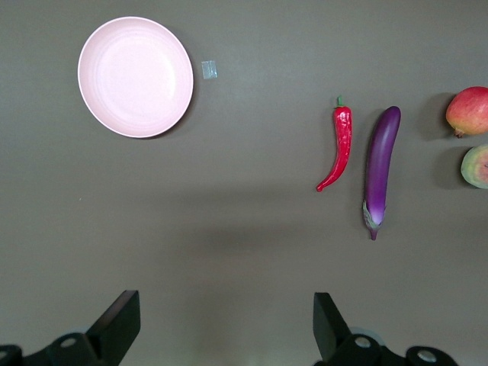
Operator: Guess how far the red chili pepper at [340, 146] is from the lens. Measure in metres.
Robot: Somewhere near 0.538 metres.
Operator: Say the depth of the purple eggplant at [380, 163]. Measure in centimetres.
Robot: Close to 52.5 centimetres.
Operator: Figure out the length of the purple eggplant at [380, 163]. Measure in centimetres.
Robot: 22.7 centimetres.
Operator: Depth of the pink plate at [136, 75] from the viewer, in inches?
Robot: It's roughly 20.4 inches from the lens.
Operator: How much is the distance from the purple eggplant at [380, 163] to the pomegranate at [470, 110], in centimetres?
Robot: Estimated: 16.3 centimetres.
